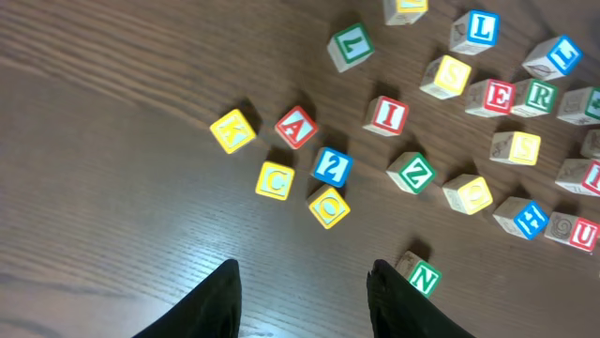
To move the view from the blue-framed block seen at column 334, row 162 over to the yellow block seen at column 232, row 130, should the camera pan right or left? left
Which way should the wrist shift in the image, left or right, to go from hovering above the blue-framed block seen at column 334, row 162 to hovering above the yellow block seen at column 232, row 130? left
